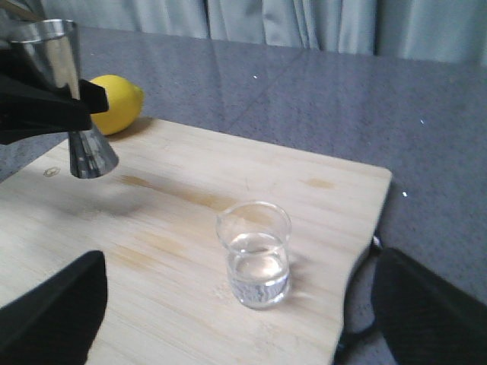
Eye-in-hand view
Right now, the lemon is 36.7 centimetres from the gripper tips.
